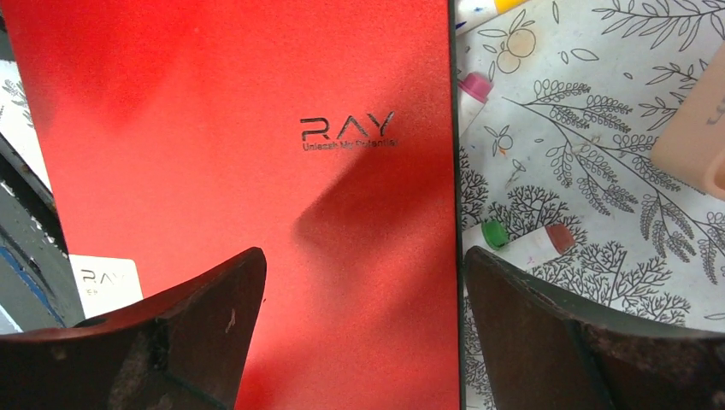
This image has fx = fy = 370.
Of the red folder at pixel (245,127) and the orange highlighter, the manipulator's fingertips sit nearer to the red folder.
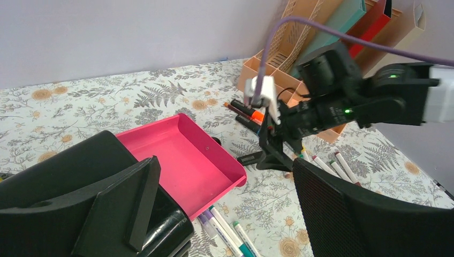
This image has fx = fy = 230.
Of the pink container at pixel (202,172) and the marker at pixel (241,233), the manipulator's fingertips sit nearer to the pink container.
